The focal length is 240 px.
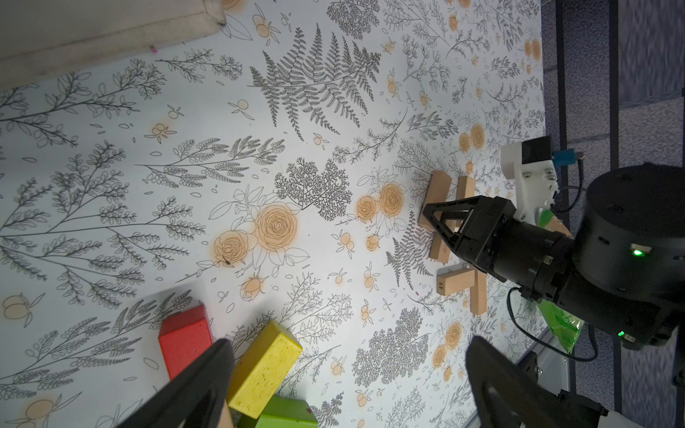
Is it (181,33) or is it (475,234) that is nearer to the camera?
(181,33)

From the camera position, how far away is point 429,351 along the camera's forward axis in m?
0.347

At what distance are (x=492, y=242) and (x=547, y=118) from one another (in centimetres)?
54.7

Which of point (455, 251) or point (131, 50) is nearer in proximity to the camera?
point (131, 50)

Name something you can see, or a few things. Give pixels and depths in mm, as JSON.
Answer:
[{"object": "yellow block", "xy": [265, 371], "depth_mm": 196}]

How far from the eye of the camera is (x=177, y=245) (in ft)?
0.609

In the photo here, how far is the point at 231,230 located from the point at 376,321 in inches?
7.68

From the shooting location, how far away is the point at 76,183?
15.6 centimetres

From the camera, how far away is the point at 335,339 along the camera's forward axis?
0.865 feet

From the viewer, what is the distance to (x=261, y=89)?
21.6cm

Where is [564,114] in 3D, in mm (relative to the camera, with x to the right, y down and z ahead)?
(522, -219, 572)

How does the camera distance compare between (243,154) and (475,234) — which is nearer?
(243,154)

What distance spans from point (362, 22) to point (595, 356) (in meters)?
0.830

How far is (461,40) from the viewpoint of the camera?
369 mm

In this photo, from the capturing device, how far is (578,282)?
0.630 feet

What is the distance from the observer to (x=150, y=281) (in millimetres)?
178

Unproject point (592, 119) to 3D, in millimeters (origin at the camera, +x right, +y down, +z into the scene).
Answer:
(550, -195, 536)

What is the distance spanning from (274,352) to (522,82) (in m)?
0.609
